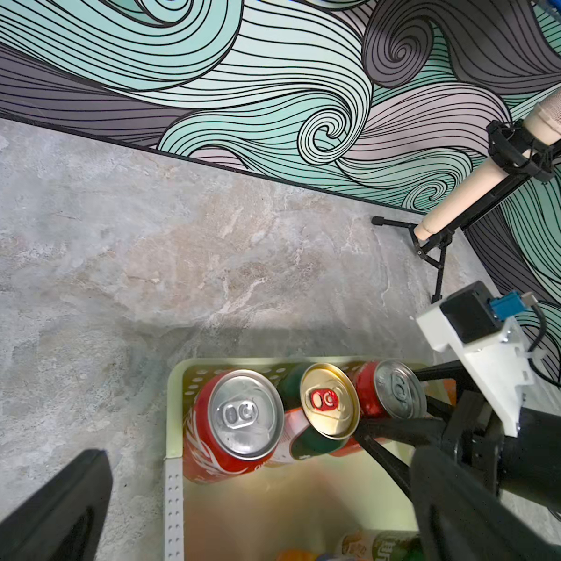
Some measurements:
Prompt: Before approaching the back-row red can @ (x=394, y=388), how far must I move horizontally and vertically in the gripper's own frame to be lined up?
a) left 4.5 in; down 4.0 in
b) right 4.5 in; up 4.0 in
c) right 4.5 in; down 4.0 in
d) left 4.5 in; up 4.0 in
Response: c

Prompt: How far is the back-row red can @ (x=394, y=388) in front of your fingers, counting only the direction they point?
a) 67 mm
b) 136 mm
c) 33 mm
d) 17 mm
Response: b

